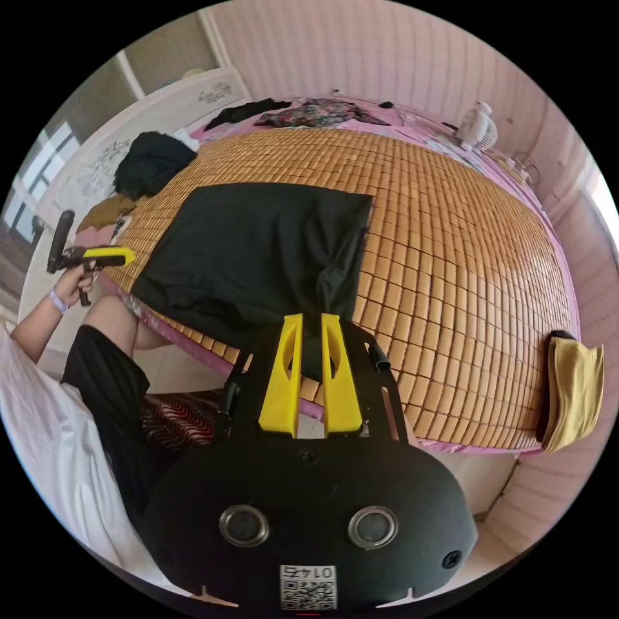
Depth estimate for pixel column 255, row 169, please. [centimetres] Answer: 39.0 cm.
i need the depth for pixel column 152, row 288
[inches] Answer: It's about 11.4 in away.
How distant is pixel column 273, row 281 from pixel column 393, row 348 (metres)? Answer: About 0.194 m.
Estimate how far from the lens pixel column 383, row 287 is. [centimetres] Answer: I'd estimate 24.5 cm.
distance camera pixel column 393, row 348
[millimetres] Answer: 220 mm, roughly.
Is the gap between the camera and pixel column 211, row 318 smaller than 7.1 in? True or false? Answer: false
